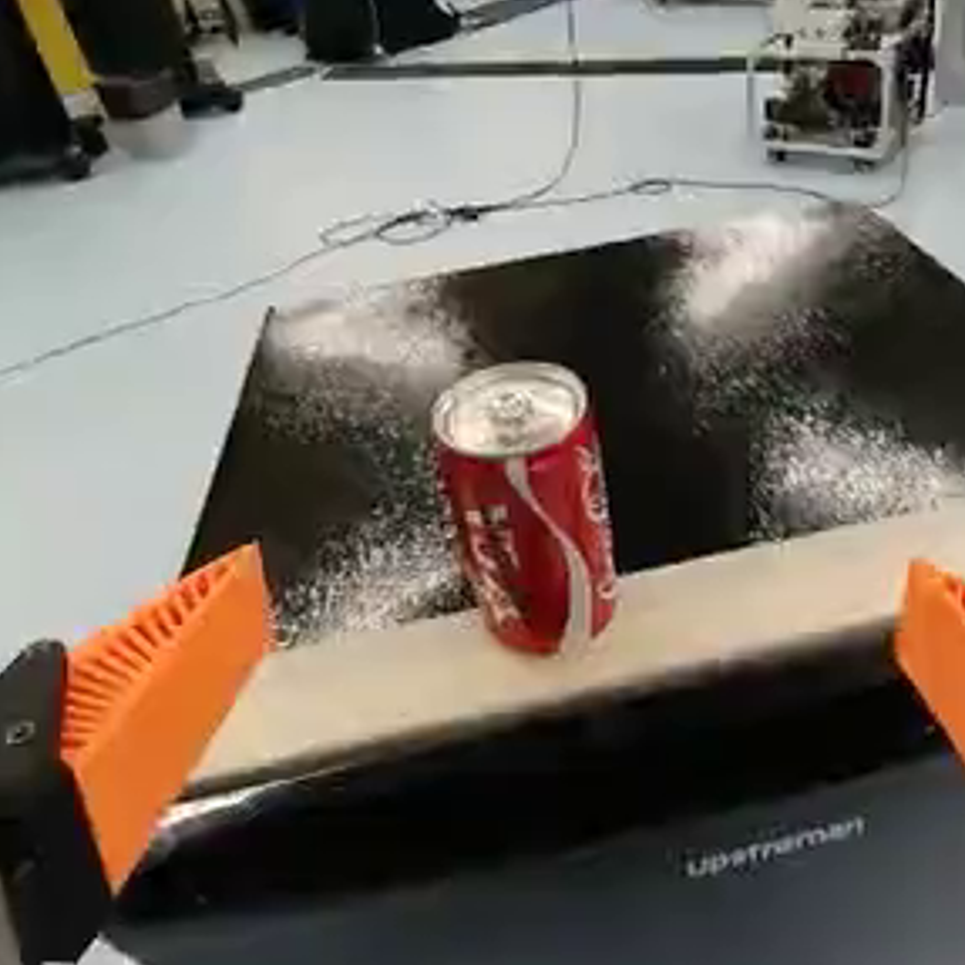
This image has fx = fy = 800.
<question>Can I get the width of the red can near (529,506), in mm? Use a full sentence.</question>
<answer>The width across the red can near (529,506) works out to 53 millimeters.</answer>
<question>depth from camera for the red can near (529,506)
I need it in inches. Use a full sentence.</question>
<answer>The z-distance from the camera to the red can near (529,506) is 10.7 inches.</answer>
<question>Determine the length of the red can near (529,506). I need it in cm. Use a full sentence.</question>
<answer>The object referred to as the red can near (529,506) is roughly 11.4 centimeters long.</answer>
